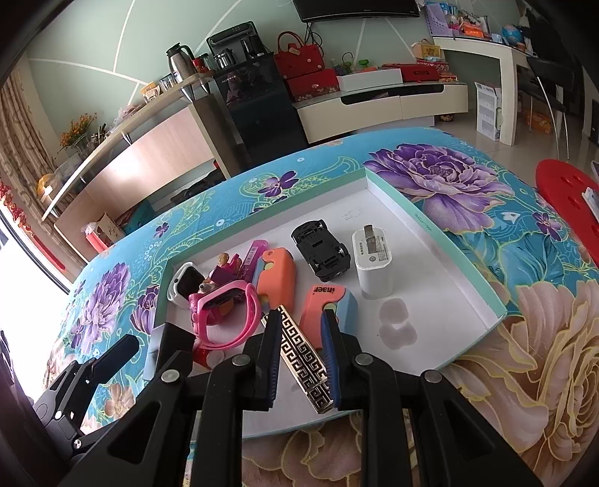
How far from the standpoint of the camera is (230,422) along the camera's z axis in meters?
0.048

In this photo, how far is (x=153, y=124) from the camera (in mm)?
1173

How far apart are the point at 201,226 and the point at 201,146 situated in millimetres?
1186

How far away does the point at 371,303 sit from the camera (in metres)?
0.178

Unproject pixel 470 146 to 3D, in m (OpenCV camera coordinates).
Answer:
(0.304, -0.196, 0.284)

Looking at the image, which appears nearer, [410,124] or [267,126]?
[267,126]

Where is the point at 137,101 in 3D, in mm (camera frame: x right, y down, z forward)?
(-1098, -1066, 997)

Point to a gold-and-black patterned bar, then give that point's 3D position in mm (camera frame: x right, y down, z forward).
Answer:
[305,361], at (4, 63, 130)

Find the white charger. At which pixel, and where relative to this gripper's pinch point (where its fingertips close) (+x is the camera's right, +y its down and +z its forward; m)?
(372, 264), offset (0.050, -0.032, 0.024)

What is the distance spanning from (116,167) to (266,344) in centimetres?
175.3

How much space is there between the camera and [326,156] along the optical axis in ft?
1.178

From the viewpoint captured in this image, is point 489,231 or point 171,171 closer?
point 489,231

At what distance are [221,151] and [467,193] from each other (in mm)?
1009

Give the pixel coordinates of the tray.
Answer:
[464, 258]

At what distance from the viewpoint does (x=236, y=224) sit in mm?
273

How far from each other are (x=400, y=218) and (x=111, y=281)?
52.4 cm

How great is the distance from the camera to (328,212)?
269 mm

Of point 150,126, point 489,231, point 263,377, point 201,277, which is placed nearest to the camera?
point 263,377

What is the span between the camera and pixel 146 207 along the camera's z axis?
1.534 m

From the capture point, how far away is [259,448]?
12.7cm
